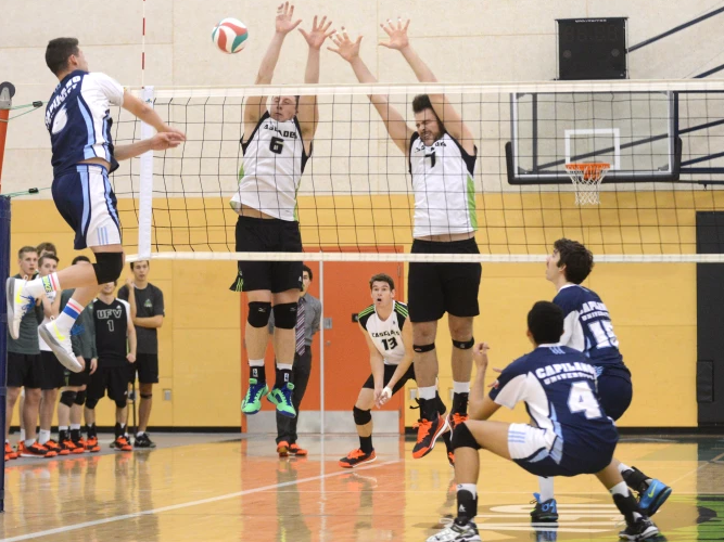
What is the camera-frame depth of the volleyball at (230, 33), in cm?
1620.3
